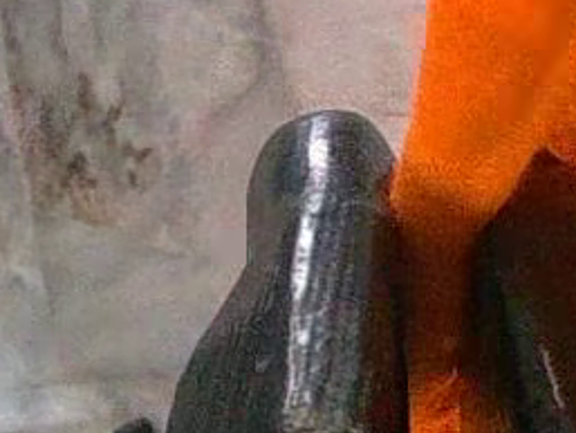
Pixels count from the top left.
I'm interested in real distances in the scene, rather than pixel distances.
### Please give distance of point (516,176) from point (166,205). Tell me briefly.
Just about 34.7 inches.

### Camera distance of point (52,124)? Tell me briefly.
Roughly 40.3 inches from the viewpoint.

### Work out how far point (48,1) is from the camera's viewpoint. Tell me briefly.
42.8 inches or so.

### Camera-to-point (516,176) range? Tell me briefly.
Estimated at 2.7 inches.

